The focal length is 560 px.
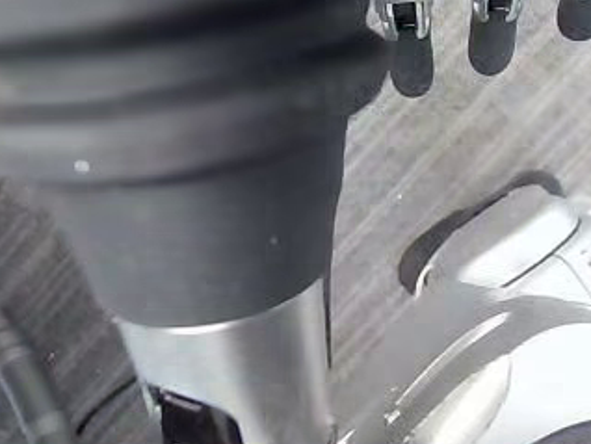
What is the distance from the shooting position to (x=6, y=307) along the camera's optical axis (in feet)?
2.278

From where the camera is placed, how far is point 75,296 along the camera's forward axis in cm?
67.7

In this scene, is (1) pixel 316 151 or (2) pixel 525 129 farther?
(2) pixel 525 129

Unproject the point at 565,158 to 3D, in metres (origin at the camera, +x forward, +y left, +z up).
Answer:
(0.567, -0.286, 0.068)

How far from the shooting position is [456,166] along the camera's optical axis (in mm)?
589

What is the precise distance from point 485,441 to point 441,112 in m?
0.496

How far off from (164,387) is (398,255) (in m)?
0.545

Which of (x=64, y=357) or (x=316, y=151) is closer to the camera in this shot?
(x=316, y=151)

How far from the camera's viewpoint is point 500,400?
142 mm

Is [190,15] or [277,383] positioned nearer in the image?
[190,15]

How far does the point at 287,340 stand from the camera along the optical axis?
0.072 metres

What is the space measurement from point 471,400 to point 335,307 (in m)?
0.484

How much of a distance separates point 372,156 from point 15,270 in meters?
0.430

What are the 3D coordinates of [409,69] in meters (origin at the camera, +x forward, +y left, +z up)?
(0.199, -0.041, 0.054)

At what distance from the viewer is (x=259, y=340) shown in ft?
0.231

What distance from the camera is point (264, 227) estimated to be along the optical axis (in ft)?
0.205

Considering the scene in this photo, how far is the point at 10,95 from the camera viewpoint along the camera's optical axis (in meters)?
0.055

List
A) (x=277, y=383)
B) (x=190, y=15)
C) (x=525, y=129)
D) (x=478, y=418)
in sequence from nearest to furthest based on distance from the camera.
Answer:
(x=190, y=15) < (x=277, y=383) < (x=478, y=418) < (x=525, y=129)

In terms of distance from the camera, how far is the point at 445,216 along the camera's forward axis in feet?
1.940

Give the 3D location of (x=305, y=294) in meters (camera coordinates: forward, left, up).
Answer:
(0.071, -0.001, -0.009)

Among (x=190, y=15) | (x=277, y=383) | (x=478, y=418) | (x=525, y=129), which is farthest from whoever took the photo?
(x=525, y=129)

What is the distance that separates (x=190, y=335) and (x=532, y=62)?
1.937 feet
